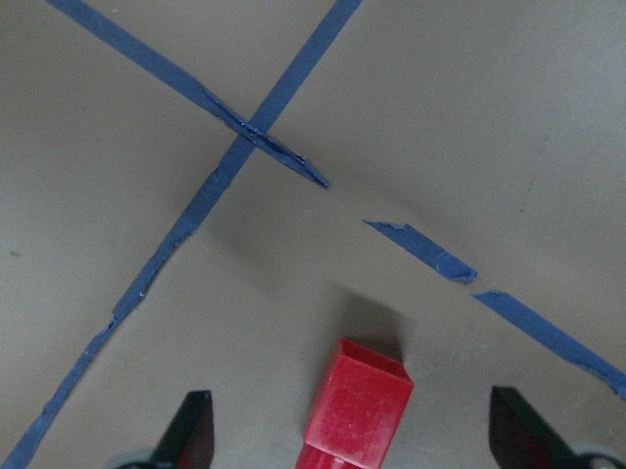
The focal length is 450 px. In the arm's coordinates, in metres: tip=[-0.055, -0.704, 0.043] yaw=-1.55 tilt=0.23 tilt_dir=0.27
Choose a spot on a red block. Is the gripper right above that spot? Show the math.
Red block: pixel (366, 390)
Spot straight below the gripper: (348, 390)
Offset right in the image ≈ 0.007 m
Offset up in the image ≈ 0.000 m
Image right, in the arm's axes = (cos(yaw), sin(yaw)) = (cos(-1.55), sin(-1.55)) = (0.021, -1.000)
Image up, in the arm's axes = (-sin(yaw), cos(yaw)) = (1.000, 0.021)
Move = offset right × image right + offset up × image up = 0.007 × (0.021, -1.000) + 0.000 × (1.000, 0.021) = (0.000, -0.007) m
Target = tip + move = (-0.055, -0.704) + (0.000, -0.007) = (-0.055, -0.711) m
Length of the move = √(0.000² + (-0.007)²) = 0.007 m
Lined up (within 0.02 m)? 0.007 < 0.02, so yes
